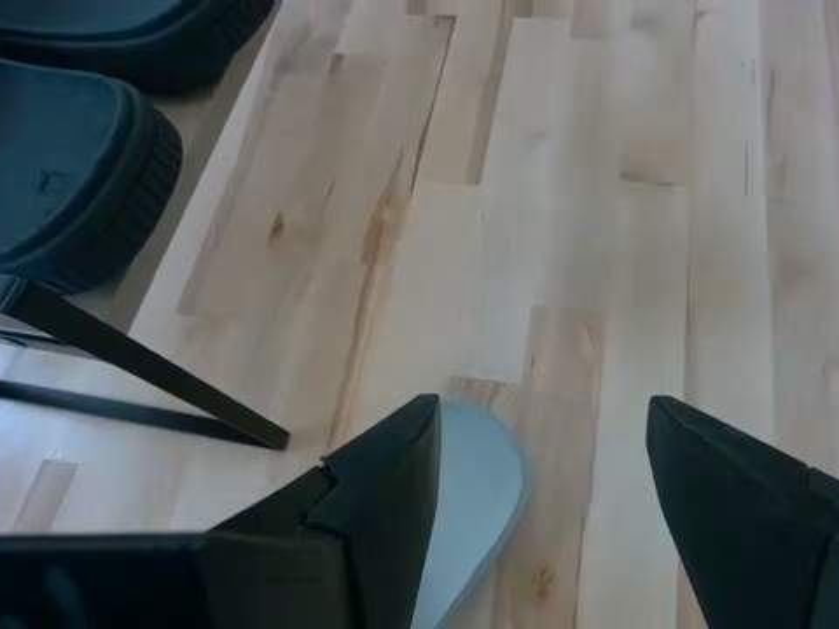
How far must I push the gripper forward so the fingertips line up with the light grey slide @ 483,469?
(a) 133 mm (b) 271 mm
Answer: (a) 133 mm
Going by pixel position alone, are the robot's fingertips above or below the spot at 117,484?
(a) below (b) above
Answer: (b) above
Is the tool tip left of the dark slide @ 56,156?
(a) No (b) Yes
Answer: (a) No
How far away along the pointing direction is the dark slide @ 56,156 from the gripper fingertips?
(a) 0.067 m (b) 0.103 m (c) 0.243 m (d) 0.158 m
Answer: (a) 0.067 m
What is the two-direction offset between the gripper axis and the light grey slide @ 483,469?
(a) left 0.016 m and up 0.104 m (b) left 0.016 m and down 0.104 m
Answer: (b) left 0.016 m and down 0.104 m
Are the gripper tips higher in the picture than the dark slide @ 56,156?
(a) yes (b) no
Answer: (b) no
